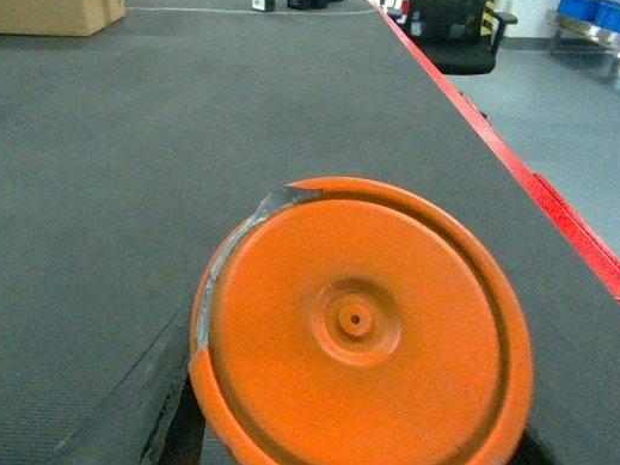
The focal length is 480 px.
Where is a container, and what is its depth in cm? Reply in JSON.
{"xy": [358, 331], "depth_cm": 6.5}
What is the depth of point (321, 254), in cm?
6.8
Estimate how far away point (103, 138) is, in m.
0.67
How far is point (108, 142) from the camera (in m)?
0.66
